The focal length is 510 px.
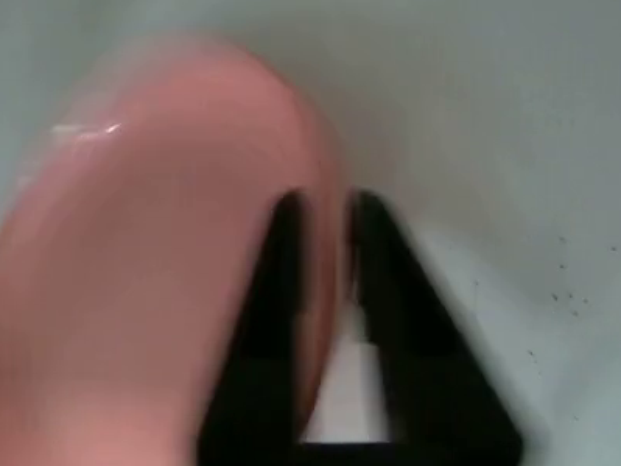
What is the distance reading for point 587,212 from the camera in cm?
11.6

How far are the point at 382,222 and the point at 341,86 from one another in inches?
2.67

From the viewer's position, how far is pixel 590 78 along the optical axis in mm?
127

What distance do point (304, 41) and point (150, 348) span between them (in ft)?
0.381

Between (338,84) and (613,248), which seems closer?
(613,248)

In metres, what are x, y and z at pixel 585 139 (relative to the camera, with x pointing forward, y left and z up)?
(0.122, -0.065, 0.022)

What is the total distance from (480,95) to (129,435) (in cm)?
14.6

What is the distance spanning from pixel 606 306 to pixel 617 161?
0.034m

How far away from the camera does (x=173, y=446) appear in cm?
15.1

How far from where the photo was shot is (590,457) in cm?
11.0

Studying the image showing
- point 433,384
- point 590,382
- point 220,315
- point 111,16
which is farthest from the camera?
point 111,16

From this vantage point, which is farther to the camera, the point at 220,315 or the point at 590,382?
the point at 220,315

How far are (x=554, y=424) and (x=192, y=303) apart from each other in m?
0.104

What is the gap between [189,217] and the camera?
166 millimetres

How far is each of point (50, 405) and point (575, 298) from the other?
0.553 ft

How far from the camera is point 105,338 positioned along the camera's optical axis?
0.173 meters

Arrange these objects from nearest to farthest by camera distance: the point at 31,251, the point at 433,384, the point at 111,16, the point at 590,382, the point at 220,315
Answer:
the point at 433,384, the point at 590,382, the point at 220,315, the point at 31,251, the point at 111,16

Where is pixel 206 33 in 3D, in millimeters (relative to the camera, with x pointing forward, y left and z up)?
(204, 43, 82)

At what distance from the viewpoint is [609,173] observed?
118mm

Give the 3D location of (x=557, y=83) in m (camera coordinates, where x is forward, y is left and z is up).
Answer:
(0.130, -0.063, 0.038)

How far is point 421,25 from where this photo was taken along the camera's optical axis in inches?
6.10

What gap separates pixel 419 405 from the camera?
0.242ft
